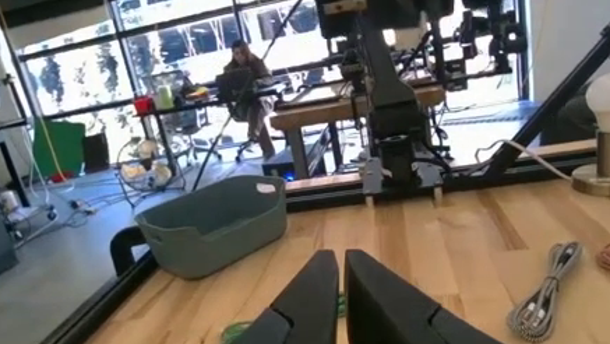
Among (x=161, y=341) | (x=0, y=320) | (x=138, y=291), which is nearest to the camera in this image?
(x=161, y=341)

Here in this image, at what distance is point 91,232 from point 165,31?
7.098 feet

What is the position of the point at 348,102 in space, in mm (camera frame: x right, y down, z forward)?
(184, -293, 1954)

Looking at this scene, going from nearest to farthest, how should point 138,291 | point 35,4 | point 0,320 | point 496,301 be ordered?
point 496,301, point 138,291, point 0,320, point 35,4

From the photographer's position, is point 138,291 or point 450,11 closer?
point 450,11

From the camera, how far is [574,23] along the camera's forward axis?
425.8 cm

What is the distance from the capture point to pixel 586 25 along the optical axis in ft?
13.944

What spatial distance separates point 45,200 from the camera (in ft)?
13.712

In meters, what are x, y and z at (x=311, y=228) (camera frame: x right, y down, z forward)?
(0.010, 0.087, 0.692)

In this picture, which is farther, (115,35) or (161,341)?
(115,35)

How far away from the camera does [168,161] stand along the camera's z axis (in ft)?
13.758

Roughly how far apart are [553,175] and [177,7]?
14.850 feet

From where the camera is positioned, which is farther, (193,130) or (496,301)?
(193,130)

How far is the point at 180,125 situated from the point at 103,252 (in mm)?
1408

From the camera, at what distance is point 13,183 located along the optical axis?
3.794 m

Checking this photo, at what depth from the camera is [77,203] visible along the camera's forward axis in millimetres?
4261

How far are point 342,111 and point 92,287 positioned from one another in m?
1.891

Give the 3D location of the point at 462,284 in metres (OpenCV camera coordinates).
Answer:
(0.163, 0.116, 0.463)

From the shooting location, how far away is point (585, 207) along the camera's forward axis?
58.3 centimetres

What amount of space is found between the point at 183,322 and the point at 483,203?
444 millimetres

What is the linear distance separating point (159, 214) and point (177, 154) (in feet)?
12.009

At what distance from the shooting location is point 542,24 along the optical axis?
4283 millimetres

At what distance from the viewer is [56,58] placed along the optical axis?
472.7 centimetres
